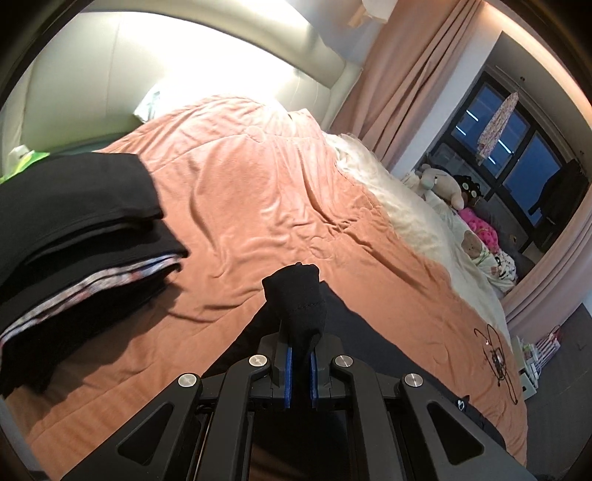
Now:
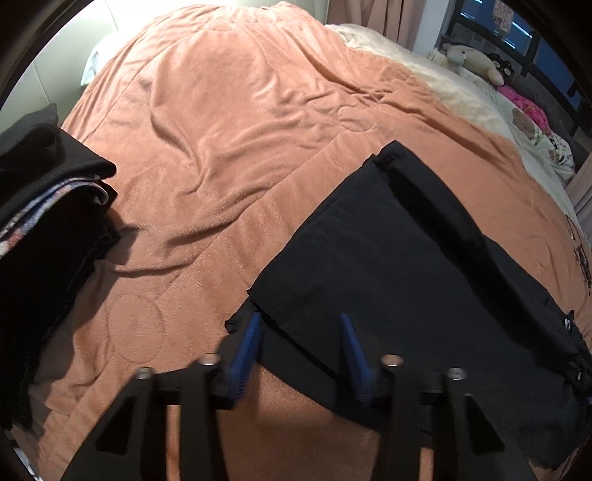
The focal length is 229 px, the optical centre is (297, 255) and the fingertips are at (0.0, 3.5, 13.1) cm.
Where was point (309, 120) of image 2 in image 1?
[291, 243]
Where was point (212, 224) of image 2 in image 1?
[229, 304]
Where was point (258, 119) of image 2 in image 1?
[259, 232]
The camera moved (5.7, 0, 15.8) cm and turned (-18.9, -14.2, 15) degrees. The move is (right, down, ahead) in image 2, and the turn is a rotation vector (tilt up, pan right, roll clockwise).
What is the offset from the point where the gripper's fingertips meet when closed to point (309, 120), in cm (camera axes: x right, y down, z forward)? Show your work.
Match in image 1: (291, 243)
Lens distortion: too large to triangulate
Estimated depth ≈ 27.3 cm
Right of the camera ≈ 1.6 cm
Down from the camera ≈ -18.6 cm
From the fingertips = (right, down, depth) - fingertips = (1.6, -18.6, 27.3) - (0.0, 3.5, 13.1) = (1.6, -22.1, 14.2) cm
Between the fingers? no
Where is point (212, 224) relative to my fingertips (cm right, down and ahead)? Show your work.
Match in image 1: (229, 304)
Lens distortion: small
Corrected for the turn = (229, 304) rotated by (18.9, 14.2, -15) degrees = (293, 235)
Shift in x = 293 - 212 = 81 px
Pixels from centre = 293 - 297 = -4 px
Depth = (focal length · move right - pixels from centre · move ahead) / shift = (229 · 5.7 - (-4) · 15.8) / 81 = (1305.3 - (-63.2)) / 81 = 1368.5 / 81 = 16.9 cm
Right of the camera ≈ -6.6 cm
Down from the camera ≈ -2.4 cm
From the fingertips = (right, down, depth) - fingertips = (-6.6, -2.4, 16.9) - (0.0, 3.5, 13.1) = (-6.6, -5.9, 3.8) cm
Between the fingers? no
